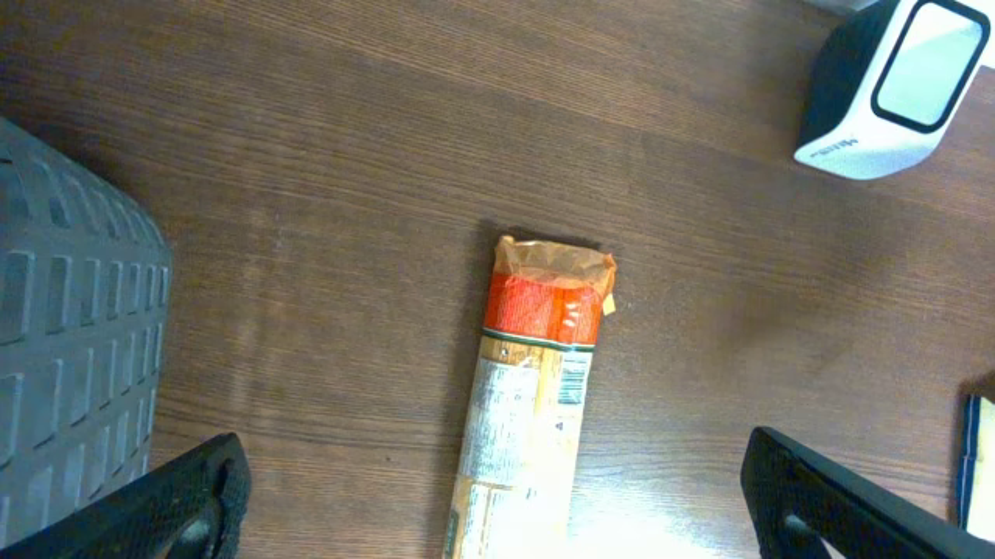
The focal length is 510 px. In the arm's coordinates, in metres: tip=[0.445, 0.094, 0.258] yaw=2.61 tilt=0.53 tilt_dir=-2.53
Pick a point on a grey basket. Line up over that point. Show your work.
Grey basket: at (84, 250)
Where the gripper would land: (409, 335)
Gap right in the image: about -0.130 m
Gap up in the image: about 0.045 m
Image right, in the arm's axes = (cos(yaw), sin(yaw)) = (cos(2.61), sin(2.61)) = (-0.862, 0.507)
Image up, in the arm's axes = (-sin(yaw), cos(yaw)) = (-0.507, -0.862)
Move = gap right * image right + gap up * image up = -0.130 * (-0.862, 0.507) + 0.045 * (-0.507, -0.862) = (0.089, -0.105) m
Goal = tip + move = (0.445, 0.094) + (0.089, -0.105) = (0.534, -0.011) m
Length of the move = sqrt(0.089^2 + (-0.105)^2) = 0.138 m
Lined up before the move (within 0.02 m)? 0.138 >= 0.02, so no
